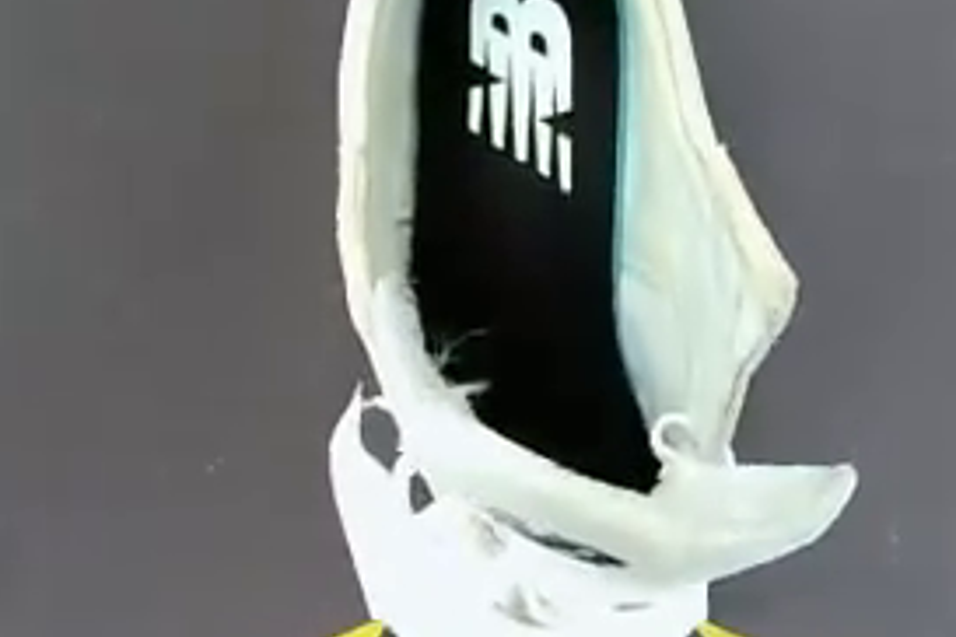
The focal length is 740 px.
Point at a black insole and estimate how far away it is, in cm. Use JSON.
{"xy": [513, 253], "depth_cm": 20.0}
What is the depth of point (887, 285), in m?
0.25
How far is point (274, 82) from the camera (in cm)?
21.8
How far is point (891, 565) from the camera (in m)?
0.27
